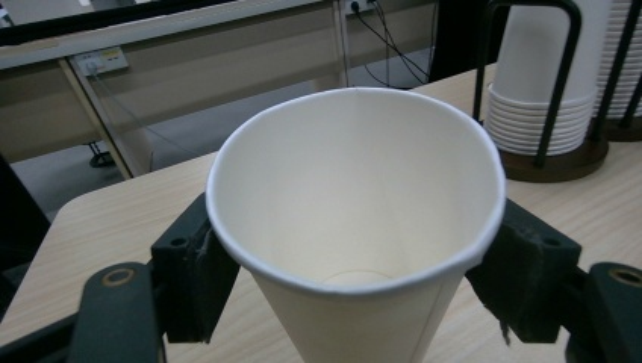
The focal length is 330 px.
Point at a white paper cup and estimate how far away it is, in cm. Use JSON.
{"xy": [355, 192], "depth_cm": 11.5}
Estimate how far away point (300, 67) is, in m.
1.665
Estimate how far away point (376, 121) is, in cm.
9.4
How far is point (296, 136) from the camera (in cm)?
9.4
